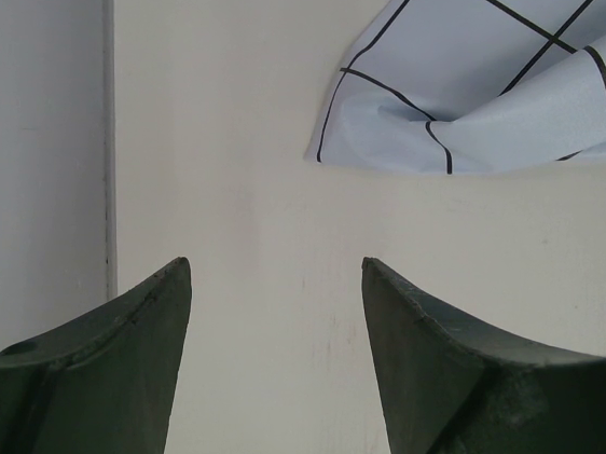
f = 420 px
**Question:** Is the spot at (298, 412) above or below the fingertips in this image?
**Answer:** In the image, the spot at (298, 412) is below the fingertips.

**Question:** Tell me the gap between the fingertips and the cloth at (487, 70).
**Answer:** The fingertips are 184 millimetres from the cloth at (487, 70).

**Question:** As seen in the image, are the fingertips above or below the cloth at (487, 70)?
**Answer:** The fingertips appear below the cloth at (487, 70) in the image.

